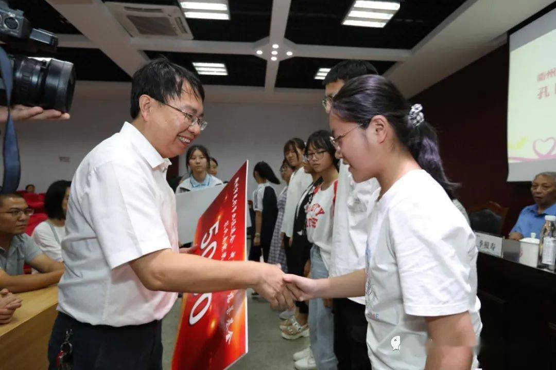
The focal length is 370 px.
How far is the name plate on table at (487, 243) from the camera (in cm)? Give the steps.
Edges: (474, 232), (502, 256)
True size ≈ 19.9 cm
Size in the image = √((502 - 474)² + (256 - 232)²) = 37 px
Depth = focal length · true size / size in the image = 370 · 19.9 / 37 = 199.0 cm
